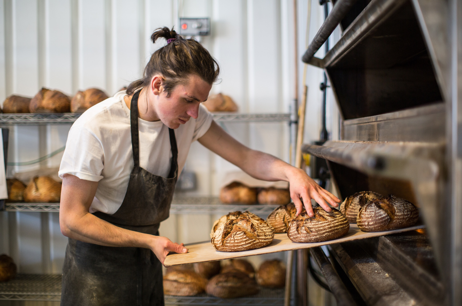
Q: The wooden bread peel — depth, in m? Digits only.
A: 1.3
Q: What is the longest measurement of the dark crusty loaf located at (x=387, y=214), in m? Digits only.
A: 0.2
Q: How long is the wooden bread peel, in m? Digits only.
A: 0.8
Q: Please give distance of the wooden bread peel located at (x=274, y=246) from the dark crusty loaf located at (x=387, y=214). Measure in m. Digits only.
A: 0.4
